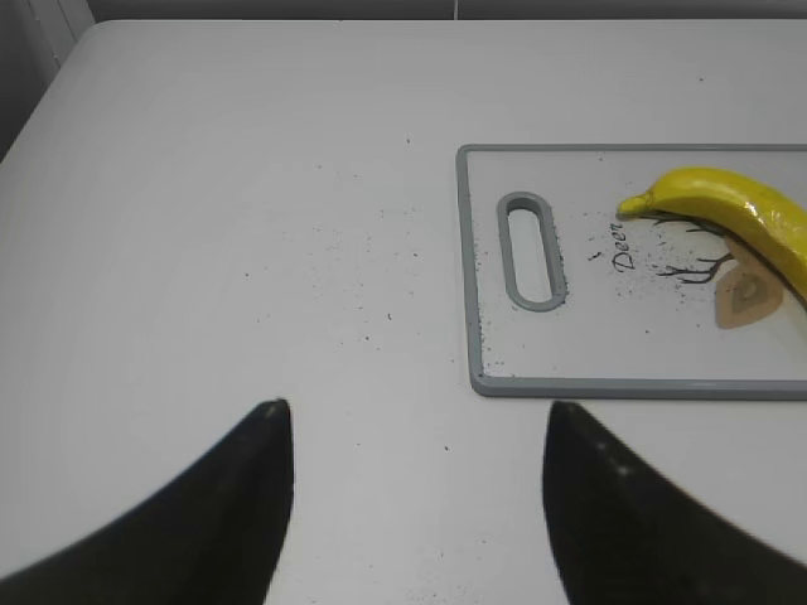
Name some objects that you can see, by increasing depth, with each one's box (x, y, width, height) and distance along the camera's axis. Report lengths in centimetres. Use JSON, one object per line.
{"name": "gray cutting board", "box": [458, 145, 349, 255], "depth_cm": 39.7}
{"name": "yellow banana", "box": [618, 168, 189, 133], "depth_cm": 41.3}

